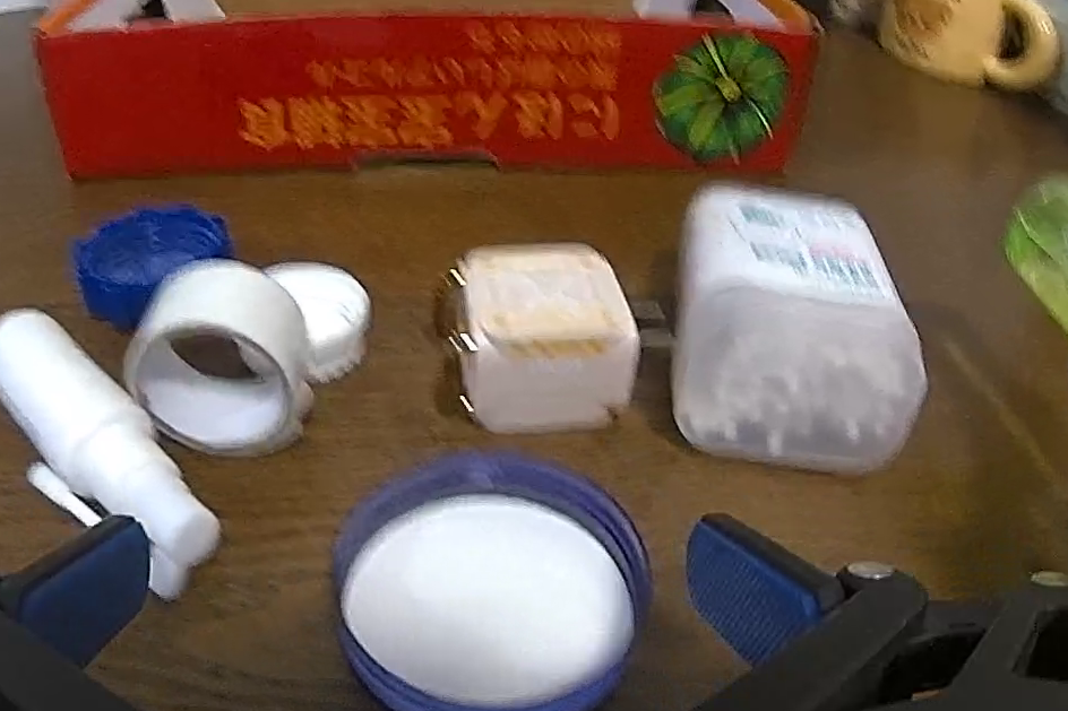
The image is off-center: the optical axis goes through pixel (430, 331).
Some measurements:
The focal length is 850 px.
**Question:** Relative to the camera, where is the purple lid? Axes are x right, y down, z forward; units are millimetres.
**Answer:** (16, 63, 174)

**Question:** so where's the white spray bottle relative to the camera? x, y, z please, in millimetres, axes x right, y down, z forward.
**Answer:** (-86, 24, 197)

**Question:** Could you estimate the x, y, z coordinates of the cream plug adapter relative to the camera? I'd like them in millimetres, and the axes are x right, y down, z forward.
**Answer:** (31, 5, 210)

